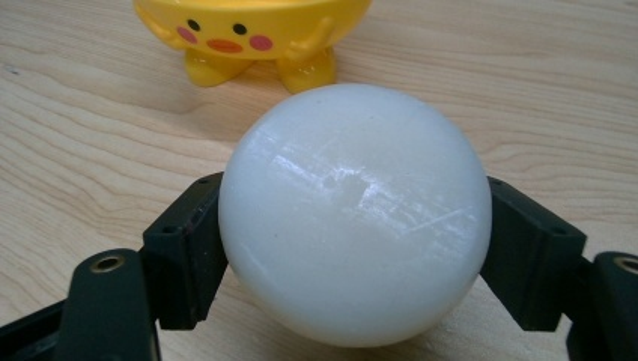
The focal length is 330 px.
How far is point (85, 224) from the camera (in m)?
0.148
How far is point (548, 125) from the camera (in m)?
0.157
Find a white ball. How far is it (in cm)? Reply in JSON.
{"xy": [355, 205], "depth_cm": 6.9}
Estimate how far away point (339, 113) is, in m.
0.078
